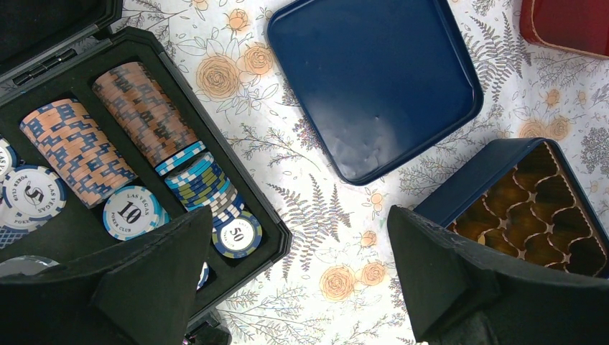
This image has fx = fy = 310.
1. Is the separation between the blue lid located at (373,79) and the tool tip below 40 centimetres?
Yes
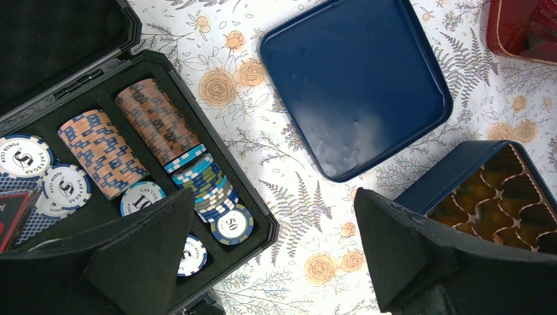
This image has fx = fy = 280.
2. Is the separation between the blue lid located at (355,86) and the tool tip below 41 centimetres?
Yes
